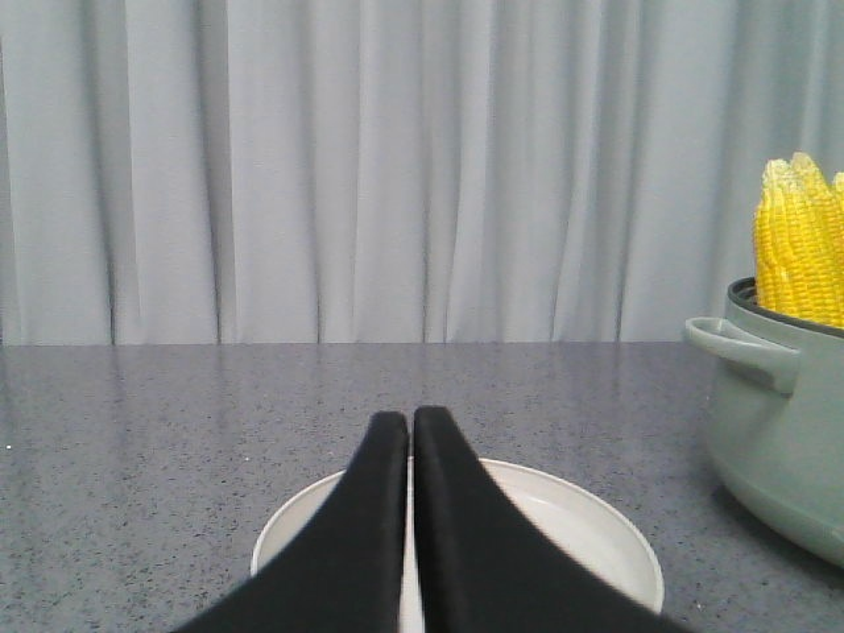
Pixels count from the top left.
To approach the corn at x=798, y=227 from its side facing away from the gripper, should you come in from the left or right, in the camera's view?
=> right
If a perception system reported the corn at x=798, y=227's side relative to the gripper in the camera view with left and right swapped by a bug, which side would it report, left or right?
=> left
